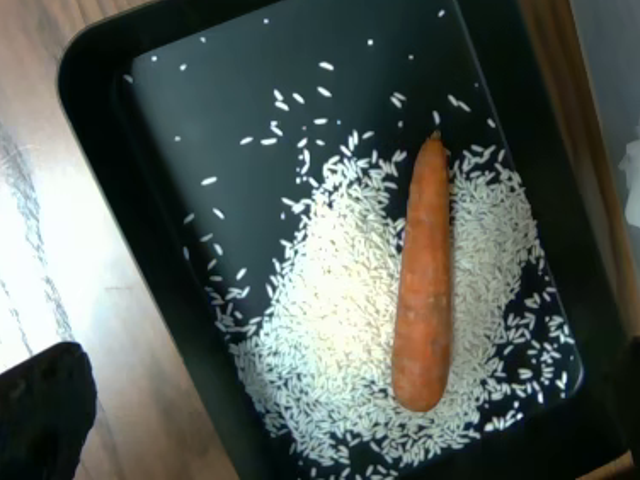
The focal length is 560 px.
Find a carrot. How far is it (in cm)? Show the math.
Position in the image: (424, 295)
Endpoints: (416, 411), (440, 143)
Apparent size = sqrt((440 - 416)^2 + (411 - 143)^2) = 269 px
Real size ≈ 12.8 cm
Distance from the camera = focal length * real size / apparent size = 560 * 12.8 / 269 = 26.6 cm
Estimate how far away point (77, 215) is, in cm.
25.7
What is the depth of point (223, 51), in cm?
25.5
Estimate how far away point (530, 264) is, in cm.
28.7
